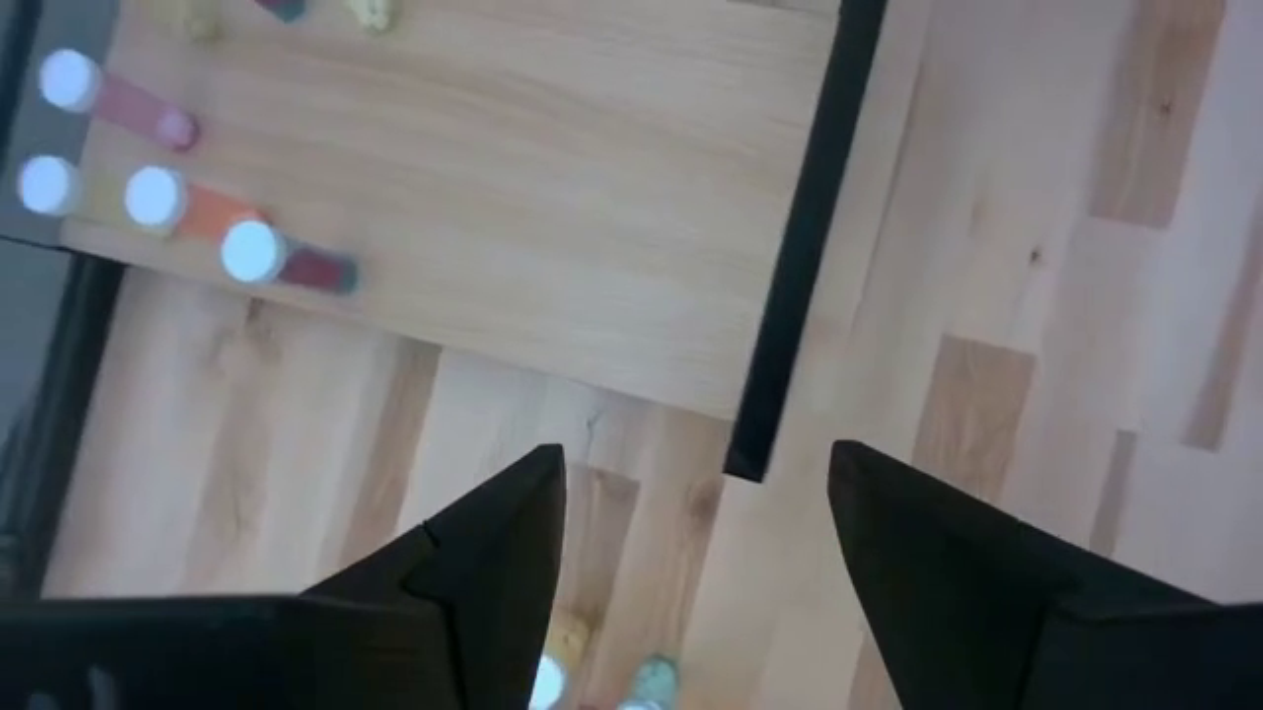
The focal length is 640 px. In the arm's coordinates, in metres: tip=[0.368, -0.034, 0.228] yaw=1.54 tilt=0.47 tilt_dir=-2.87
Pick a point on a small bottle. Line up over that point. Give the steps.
Small bottle: pixel (81, 87)
Going straight down, the gripper lands at: (710, 456)
Gap right in the image ≈ -0.285 m
Gap up in the image ≈ 0.162 m
Image right, in the arm's axes = (cos(yaw), sin(yaw)) = (cos(1.54), sin(1.54)) = (0.031, 1.000)
Image up, in the arm's axes = (-sin(yaw), cos(yaw)) = (-1.000, 0.031)
Move = gap right × image right + gap up × image up = -0.285 × (0.031, 1.000) + 0.162 × (-1.000, 0.031) = (-0.171, -0.280) m
Target = tip + move = (0.368, -0.034) + (-0.171, -0.280) = (0.197, -0.314) m
Length of the move = √((-0.171)² + (-0.280)²) = 0.328 m
Lined up before moving (within 0.02 m)? 0.328 ≥ 0.02, so no
